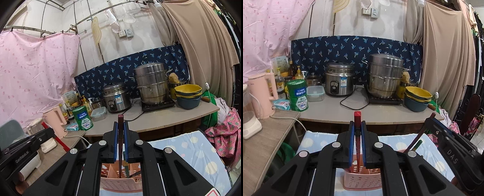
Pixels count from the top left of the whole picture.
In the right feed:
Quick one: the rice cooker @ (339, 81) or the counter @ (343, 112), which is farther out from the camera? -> the rice cooker
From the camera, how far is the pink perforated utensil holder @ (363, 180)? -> approximately 8.7 inches
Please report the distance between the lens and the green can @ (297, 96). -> approximately 21.7 inches
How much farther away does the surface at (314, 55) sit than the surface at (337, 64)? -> approximately 7.0 inches
